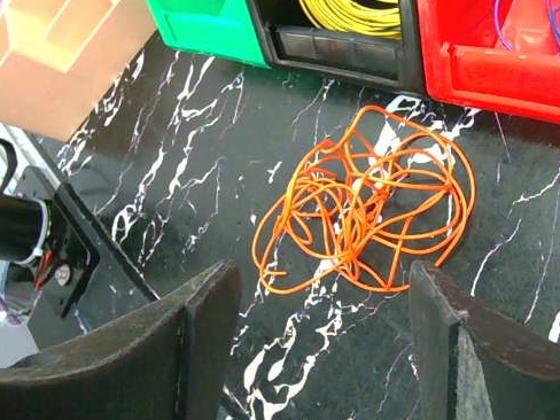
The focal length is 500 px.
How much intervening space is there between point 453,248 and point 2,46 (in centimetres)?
46.6

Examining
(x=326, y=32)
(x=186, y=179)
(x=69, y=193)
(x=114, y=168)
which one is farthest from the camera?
(x=69, y=193)

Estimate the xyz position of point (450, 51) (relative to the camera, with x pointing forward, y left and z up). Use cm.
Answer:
(21.2, -7.5, 7.0)

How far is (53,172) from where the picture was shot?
0.558 m

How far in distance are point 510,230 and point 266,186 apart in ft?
0.544

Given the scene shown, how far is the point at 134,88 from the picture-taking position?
0.482m

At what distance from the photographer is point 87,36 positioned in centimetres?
48.6

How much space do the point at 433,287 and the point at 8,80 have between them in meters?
0.473

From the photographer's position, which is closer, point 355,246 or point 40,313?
point 355,246

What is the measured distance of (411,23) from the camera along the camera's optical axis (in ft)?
0.707

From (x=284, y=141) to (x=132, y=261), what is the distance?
6.78 inches

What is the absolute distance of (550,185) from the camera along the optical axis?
21.6 cm

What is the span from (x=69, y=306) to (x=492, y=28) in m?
0.415

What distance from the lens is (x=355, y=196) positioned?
8.89 inches

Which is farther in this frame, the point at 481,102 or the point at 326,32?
the point at 326,32

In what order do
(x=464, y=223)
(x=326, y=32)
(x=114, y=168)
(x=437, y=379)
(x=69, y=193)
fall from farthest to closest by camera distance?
(x=69, y=193), (x=114, y=168), (x=326, y=32), (x=464, y=223), (x=437, y=379)

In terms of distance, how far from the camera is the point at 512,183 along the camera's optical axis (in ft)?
0.748

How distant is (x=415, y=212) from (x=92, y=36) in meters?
0.357

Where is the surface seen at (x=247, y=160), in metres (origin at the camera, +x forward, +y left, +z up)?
(0.358, 0.022, 0.035)

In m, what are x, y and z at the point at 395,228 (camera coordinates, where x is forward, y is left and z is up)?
(0.266, -0.063, -0.010)

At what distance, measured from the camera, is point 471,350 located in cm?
7.5

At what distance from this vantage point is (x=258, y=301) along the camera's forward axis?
0.321 m

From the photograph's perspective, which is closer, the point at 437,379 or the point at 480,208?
the point at 437,379
